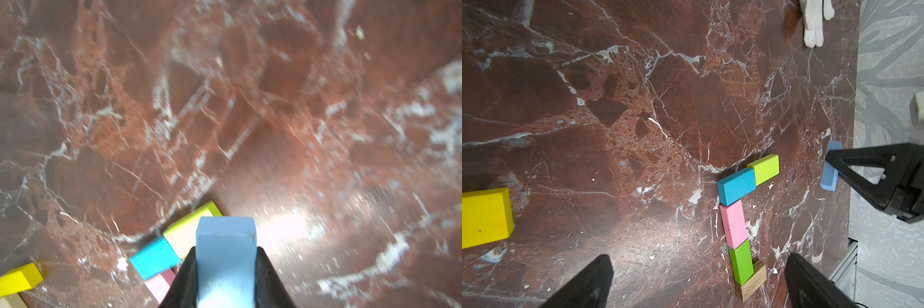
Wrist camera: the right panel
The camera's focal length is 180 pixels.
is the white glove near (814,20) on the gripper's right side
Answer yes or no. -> Yes
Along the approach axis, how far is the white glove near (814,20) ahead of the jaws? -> 13.7 inches
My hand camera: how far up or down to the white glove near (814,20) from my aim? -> Up 5.8 inches
